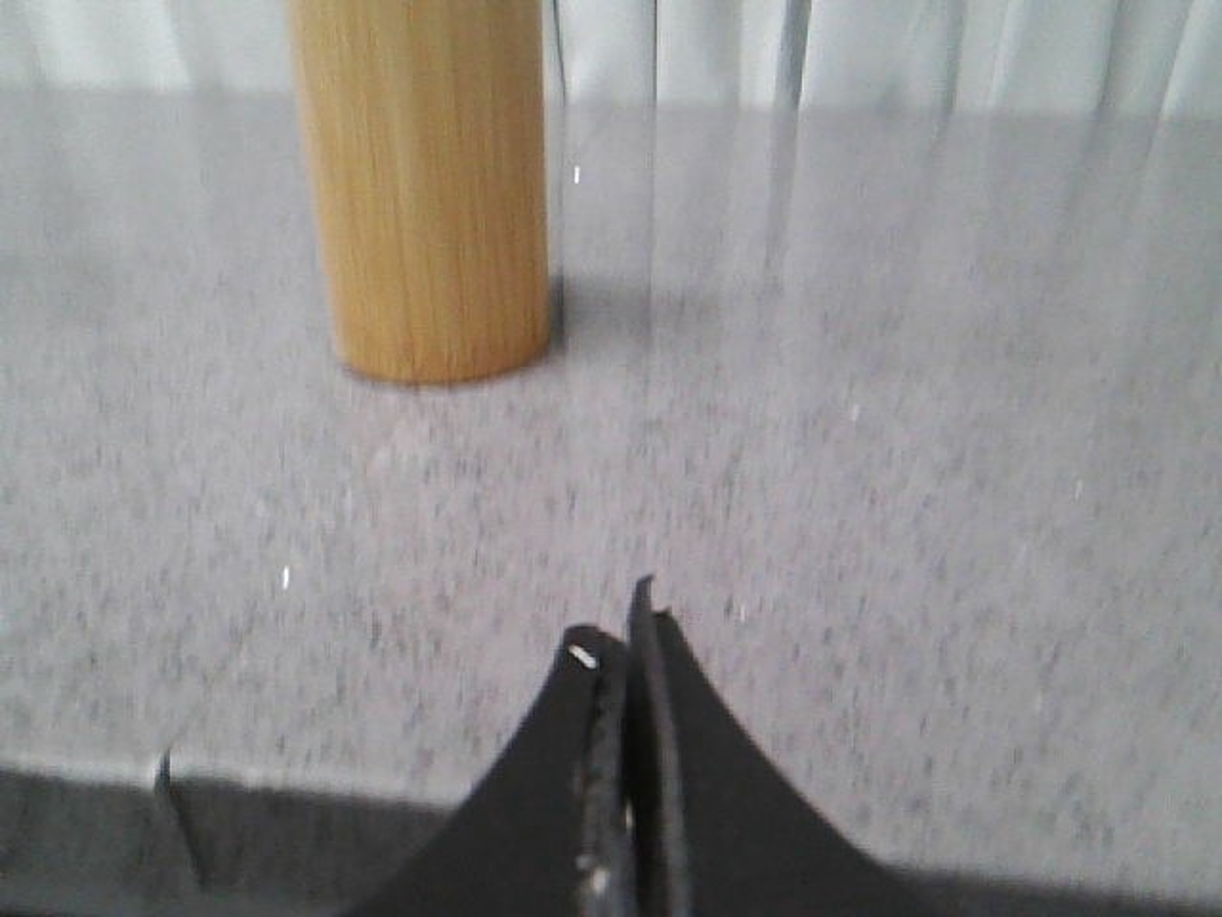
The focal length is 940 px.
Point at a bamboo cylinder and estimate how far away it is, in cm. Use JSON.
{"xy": [417, 90], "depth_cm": 27.6}
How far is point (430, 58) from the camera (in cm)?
27.2
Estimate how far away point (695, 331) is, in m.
0.369
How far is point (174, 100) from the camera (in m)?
0.746
